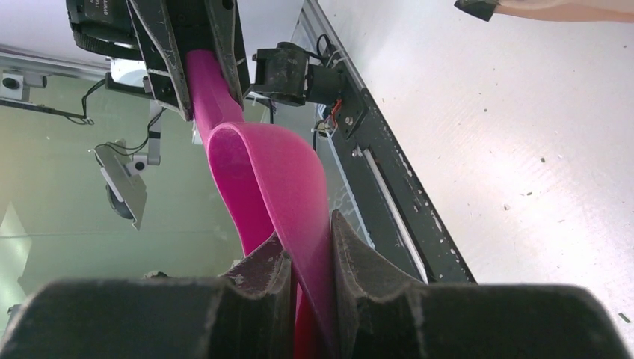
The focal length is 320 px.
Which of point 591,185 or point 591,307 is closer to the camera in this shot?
point 591,307

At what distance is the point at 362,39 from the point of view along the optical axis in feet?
1.711

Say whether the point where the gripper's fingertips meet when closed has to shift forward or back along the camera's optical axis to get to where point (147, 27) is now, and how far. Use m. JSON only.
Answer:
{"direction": "forward", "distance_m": 0.050}

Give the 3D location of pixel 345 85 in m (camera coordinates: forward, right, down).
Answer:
(0.546, 0.043, -0.159)

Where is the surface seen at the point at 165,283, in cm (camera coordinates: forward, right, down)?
(3.4, -1.6, 1.1)

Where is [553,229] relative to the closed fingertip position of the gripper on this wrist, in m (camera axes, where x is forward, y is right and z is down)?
(0.106, 0.189, 0.023)

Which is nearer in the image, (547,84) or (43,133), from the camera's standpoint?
(547,84)

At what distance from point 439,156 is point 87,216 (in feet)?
5.393

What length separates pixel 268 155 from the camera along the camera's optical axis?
129 millimetres

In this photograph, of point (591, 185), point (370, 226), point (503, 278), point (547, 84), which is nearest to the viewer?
point (591, 185)

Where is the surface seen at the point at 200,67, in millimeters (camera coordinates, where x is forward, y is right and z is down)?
(204, -76, -71)

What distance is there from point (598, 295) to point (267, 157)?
0.259 m

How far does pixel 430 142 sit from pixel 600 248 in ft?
0.628

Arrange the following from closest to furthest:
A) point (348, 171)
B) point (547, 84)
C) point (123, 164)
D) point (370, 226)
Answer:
point (547, 84) < point (370, 226) < point (348, 171) < point (123, 164)

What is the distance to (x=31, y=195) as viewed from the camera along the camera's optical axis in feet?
4.380

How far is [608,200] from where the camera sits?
0.226 meters

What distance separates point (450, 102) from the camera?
0.356 m

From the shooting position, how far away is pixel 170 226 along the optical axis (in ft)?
5.402

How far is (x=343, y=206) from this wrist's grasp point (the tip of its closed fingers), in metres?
0.396

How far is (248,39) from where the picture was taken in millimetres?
788

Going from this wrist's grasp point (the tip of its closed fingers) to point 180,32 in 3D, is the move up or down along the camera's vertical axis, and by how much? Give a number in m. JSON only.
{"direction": "up", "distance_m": 0.124}

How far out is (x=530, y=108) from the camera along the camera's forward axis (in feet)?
0.909

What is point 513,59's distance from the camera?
11.54 inches

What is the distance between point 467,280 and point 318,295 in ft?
0.906

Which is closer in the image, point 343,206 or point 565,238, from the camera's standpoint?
point 565,238

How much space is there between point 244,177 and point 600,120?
0.839 feet

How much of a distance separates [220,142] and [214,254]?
181.7cm
